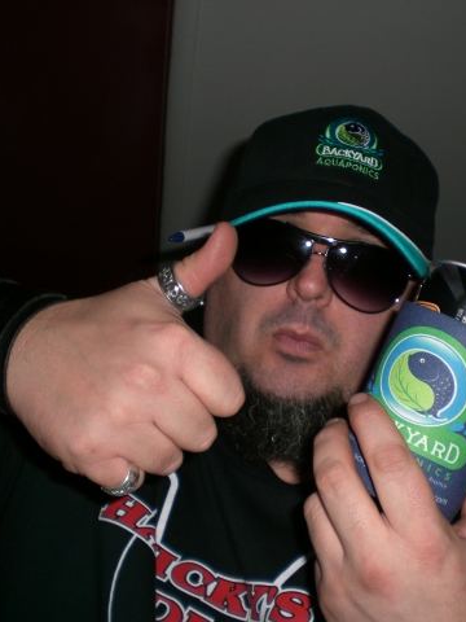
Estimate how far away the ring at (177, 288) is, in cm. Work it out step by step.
Opposite edges: (160, 270), (195, 308)
Physical size ≈ 2.7 cm
Size in the image = √((195 − 160)² + (308 − 270)²) = 52 px
Focal length ≈ 910 px
Distance from the camera = focal length × physical size / size in the image = 910 × 2.7 / 52 = 47.2 cm
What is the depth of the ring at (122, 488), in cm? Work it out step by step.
Opposite edges: (103, 492), (139, 470)
Physical size ≈ 2.2 cm
Size in the image = √((139 − 103)² + (492 − 470)²) = 42 px
Distance from the camera = focal length × physical size / size in the image = 910 × 2.2 / 42 = 47.7 cm
